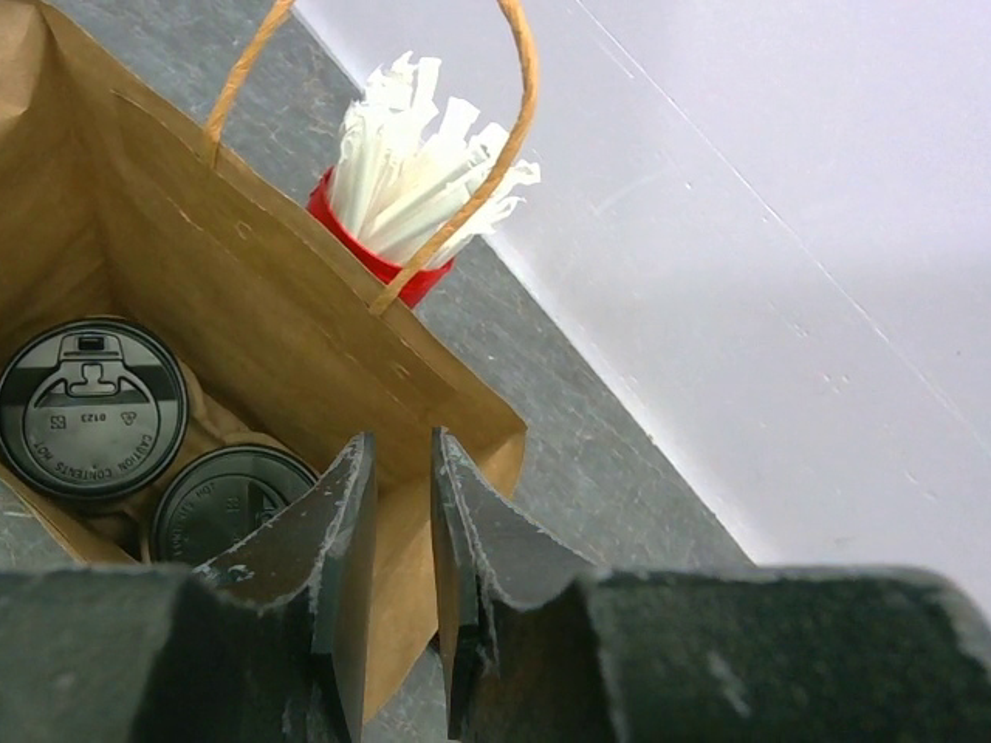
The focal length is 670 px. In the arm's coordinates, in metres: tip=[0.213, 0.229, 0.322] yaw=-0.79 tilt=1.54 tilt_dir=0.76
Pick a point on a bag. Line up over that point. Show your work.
Bag: pixel (73, 209)
Spot straight below the gripper: (139, 702)
Error right in the picture ≈ -0.100 m
Error up in the picture ≈ 0.157 m
Picture right, in the arm's axes = (cos(yaw), sin(yaw)) = (cos(-0.79), sin(-0.79)) = (0.704, -0.710)
Picture up, in the arm's axes = (-sin(yaw), cos(yaw)) = (0.710, 0.704)
Move = error right × picture right + error up × picture up = -0.100 × (0.704, -0.710) + 0.157 × (0.710, 0.704) = (0.041, 0.182) m
New position = tip + move = (0.213, 0.229) + (0.041, 0.182) = (0.254, 0.411) m
Length of the move = √(0.041² + 0.182²) = 0.187 m
Lined up before the move (within 0.02 m)? 0.187 ≥ 0.02, so no
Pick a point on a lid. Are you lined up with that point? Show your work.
Lid: pixel (92, 398)
Spot straight below the gripper: (139, 702)
Error right in the picture ≈ -0.071 m
Error up in the picture ≈ 0.115 m
Picture right, in the arm's axes = (cos(yaw), sin(yaw)) = (cos(-0.79), sin(-0.79)) = (0.704, -0.710)
Picture up, in the arm's axes = (-sin(yaw), cos(yaw)) = (0.710, 0.704)
Move = error right × picture right + error up × picture up = -0.071 × (0.704, -0.710) + 0.115 × (0.710, 0.704) = (0.032, 0.131) m
New position = tip + move = (0.213, 0.229) + (0.032, 0.131) = (0.245, 0.360) m
Length of the move = √(0.032² + 0.131²) = 0.135 m
Lined up (within 0.02 m)? 0.135 ≥ 0.02, so no
